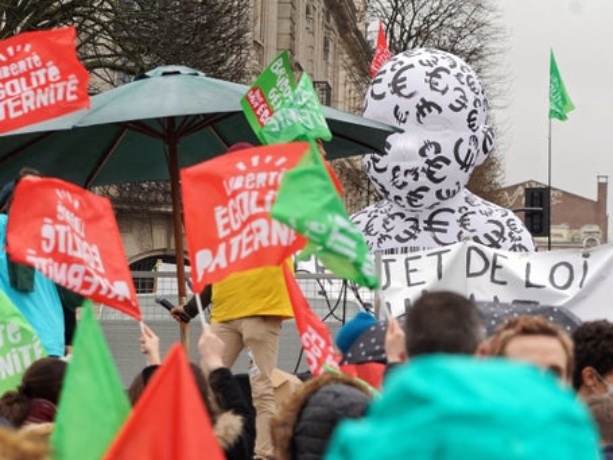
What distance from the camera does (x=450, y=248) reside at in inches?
547

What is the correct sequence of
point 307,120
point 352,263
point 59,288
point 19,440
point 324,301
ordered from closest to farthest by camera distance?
1. point 19,440
2. point 352,263
3. point 307,120
4. point 59,288
5. point 324,301

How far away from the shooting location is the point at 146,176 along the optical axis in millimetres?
15286

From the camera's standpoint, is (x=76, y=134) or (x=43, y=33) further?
(x=76, y=134)

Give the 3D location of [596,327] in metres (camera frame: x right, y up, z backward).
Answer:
(1.09, -0.36, -8.55)

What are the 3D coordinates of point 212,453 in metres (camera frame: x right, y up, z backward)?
(-0.20, -0.48, -4.93)

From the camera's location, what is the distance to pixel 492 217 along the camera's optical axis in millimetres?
18776

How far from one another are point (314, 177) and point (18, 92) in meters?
3.82

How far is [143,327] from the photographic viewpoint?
7416 mm

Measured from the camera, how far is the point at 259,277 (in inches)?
545

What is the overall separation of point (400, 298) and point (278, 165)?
551cm

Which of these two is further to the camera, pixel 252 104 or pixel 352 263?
pixel 252 104

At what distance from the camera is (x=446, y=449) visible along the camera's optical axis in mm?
2850

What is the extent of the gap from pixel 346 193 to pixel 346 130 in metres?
52.4

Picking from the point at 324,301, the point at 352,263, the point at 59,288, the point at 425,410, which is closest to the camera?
the point at 425,410

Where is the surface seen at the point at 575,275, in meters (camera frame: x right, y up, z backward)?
(1.65, -0.28, -13.99)

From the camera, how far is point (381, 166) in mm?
18964

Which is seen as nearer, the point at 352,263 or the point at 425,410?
the point at 425,410

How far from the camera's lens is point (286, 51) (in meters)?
13.6

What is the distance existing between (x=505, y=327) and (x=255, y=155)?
207cm

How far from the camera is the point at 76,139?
14119 millimetres

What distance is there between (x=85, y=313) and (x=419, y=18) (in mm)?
58480

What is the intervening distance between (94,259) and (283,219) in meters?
1.65
